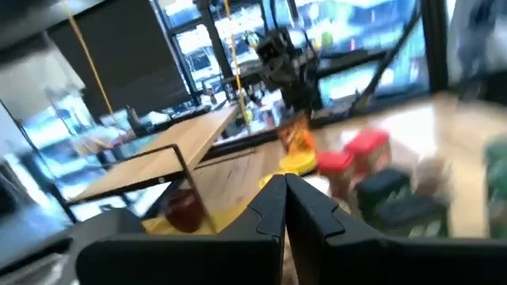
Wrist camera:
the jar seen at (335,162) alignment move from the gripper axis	9.7 centimeters to the right, 8.6 centimeters down
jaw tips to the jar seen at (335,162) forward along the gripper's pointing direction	22.4 centimeters
